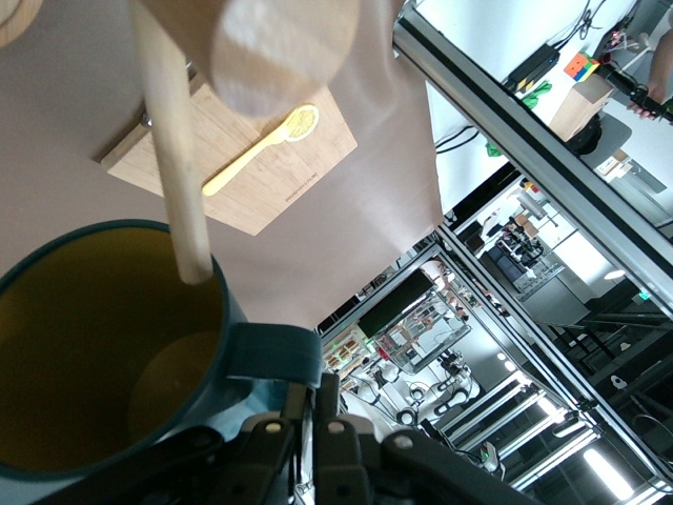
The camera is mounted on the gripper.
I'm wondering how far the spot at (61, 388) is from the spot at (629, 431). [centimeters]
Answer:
The distance is about 166.4 centimeters.
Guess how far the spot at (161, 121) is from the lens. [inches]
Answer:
3.6 inches from the camera.
